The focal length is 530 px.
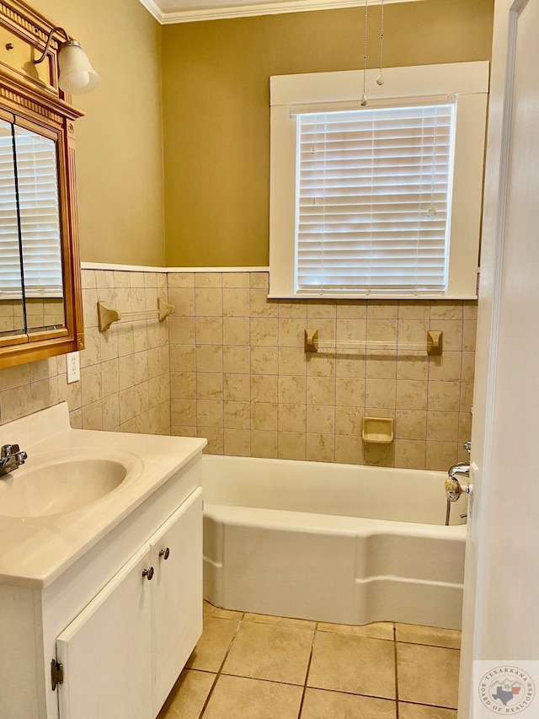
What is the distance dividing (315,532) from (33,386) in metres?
1.27

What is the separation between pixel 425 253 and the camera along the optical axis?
2730 millimetres

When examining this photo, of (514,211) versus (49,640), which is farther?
(49,640)

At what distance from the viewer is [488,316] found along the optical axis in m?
1.00

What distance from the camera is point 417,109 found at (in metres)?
2.64

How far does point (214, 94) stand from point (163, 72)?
0.31m

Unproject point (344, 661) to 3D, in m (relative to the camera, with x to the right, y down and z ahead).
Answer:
(0.29, 1.16, 2.05)

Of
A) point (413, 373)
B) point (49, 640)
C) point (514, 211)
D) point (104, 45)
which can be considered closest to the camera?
point (514, 211)

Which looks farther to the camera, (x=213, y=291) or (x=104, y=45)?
(x=213, y=291)

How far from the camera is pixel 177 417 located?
3.15 meters

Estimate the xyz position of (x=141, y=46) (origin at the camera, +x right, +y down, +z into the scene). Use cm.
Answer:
(-63, -154, 263)

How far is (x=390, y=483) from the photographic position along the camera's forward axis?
2.86 metres

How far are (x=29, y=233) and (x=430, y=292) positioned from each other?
1.91m

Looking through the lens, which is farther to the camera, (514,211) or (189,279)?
(189,279)

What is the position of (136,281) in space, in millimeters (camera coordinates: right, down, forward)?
(-659, -385, 2645)

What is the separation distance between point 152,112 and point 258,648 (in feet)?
8.48

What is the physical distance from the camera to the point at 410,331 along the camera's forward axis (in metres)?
2.79

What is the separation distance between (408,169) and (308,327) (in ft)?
3.11

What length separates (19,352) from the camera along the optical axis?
1565 mm

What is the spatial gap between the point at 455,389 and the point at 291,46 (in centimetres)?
196

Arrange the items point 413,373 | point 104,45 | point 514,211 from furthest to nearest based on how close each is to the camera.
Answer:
1. point 413,373
2. point 104,45
3. point 514,211

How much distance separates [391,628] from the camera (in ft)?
7.41

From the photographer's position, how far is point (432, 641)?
7.14ft
